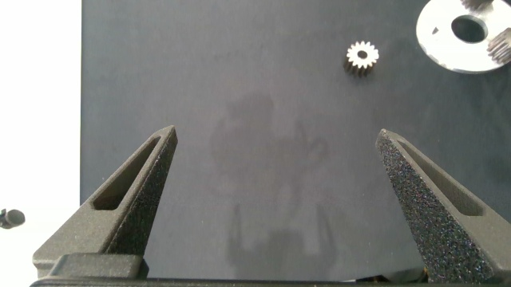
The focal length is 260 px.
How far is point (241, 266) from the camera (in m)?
0.328
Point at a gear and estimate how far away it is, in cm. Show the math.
Location: (362, 56)
Edges: (346, 54), (375, 62)
Size in pixels = √((375 − 346)² + (62 − 54)²) = 30 px
Real size ≈ 4.1 cm
Distance = focal length × real size ÷ size in pixels = 260 × 4.1 ÷ 30 = 35.5 cm
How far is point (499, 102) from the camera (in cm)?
35.5
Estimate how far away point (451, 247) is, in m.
0.076
